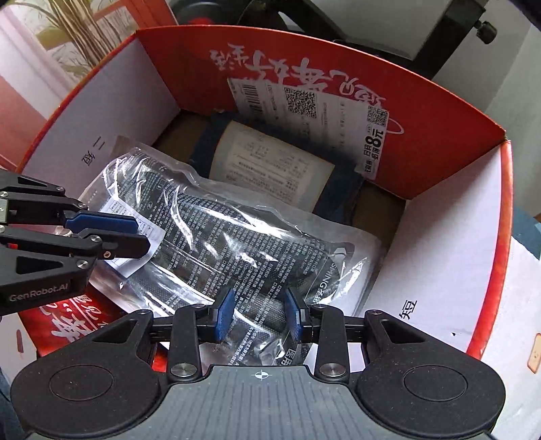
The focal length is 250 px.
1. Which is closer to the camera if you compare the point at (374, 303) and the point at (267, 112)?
The point at (374, 303).
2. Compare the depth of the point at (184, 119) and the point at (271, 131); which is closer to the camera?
The point at (271, 131).
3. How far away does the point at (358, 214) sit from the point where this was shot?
~19.9 cm.
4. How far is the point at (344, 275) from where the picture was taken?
~16.6 cm.
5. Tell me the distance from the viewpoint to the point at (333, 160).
~17.0 cm.
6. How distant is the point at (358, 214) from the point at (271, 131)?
~9.8 cm.
